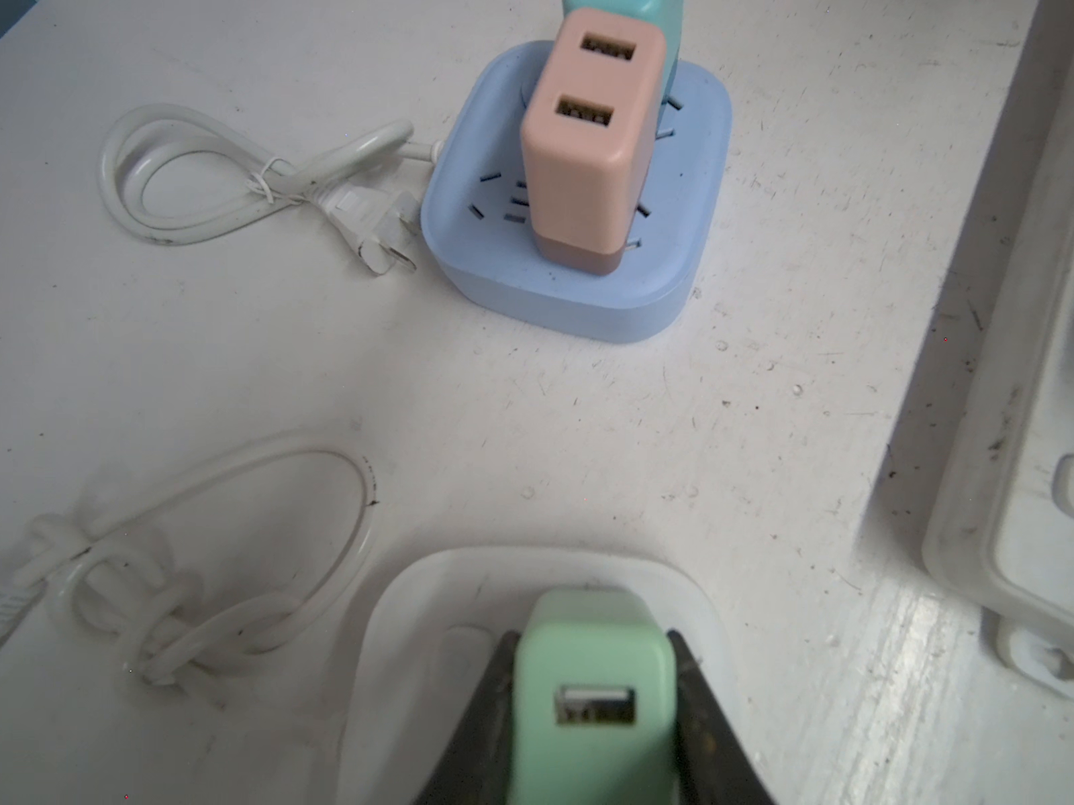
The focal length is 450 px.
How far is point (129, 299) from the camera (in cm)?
19.5
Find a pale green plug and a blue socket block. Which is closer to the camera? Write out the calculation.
Pale green plug: at (595, 683), depth ≈ 7.1 cm
Blue socket block: at (478, 233), depth ≈ 15.1 cm
Depths: 7.1 < 15.1
Closer: pale green plug
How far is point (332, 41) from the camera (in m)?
0.227
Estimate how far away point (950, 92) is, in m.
0.184
